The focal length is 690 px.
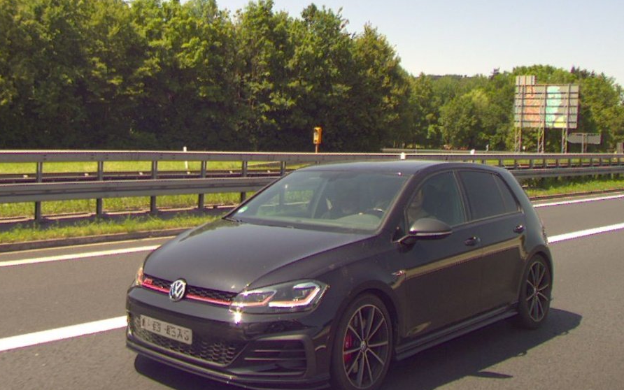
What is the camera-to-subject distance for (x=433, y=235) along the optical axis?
5246mm

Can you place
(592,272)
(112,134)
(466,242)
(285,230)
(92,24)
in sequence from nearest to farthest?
(285,230) → (466,242) → (592,272) → (92,24) → (112,134)

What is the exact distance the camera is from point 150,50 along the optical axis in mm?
49351

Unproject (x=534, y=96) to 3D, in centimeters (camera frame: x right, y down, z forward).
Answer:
(2178, -966, 7502)

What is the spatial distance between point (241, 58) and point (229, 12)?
479 centimetres

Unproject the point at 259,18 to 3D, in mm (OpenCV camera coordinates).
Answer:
(-4152, -13400, 54481)

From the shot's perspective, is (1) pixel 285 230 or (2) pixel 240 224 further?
(2) pixel 240 224

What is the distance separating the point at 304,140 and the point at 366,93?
6.24m

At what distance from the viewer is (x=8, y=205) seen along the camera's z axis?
1194 centimetres

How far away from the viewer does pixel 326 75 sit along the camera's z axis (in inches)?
2350

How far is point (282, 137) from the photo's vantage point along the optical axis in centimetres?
5735

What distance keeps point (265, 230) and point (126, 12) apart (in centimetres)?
4561

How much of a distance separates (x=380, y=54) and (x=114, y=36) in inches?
992

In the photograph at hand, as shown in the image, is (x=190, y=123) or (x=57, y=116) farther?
(x=190, y=123)

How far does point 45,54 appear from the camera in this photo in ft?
144

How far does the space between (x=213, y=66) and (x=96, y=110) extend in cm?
1005

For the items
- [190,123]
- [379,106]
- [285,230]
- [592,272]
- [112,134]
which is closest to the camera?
[285,230]

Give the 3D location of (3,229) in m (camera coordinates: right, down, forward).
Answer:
(-5.05, 0.58, 10.80)

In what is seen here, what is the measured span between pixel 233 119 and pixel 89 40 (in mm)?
12614

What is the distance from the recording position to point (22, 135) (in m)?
44.4

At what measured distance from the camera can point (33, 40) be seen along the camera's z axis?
42780 mm

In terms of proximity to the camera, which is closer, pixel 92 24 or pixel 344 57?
pixel 92 24

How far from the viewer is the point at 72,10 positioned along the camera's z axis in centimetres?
4424
